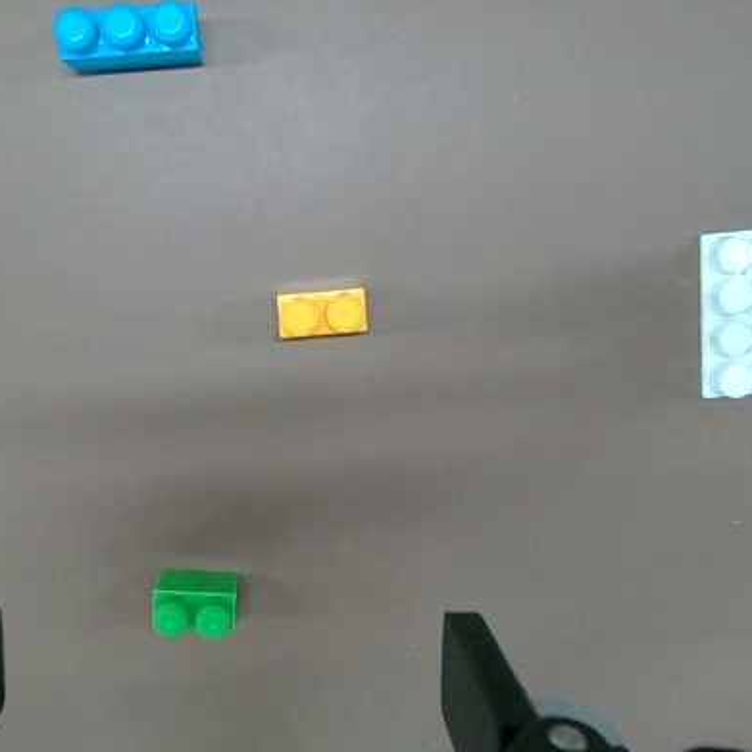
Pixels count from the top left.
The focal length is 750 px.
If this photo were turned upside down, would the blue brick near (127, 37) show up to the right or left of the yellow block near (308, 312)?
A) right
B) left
A
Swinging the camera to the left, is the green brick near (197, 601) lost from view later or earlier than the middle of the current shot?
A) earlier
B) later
B
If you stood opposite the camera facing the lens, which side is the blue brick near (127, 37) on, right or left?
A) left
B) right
B
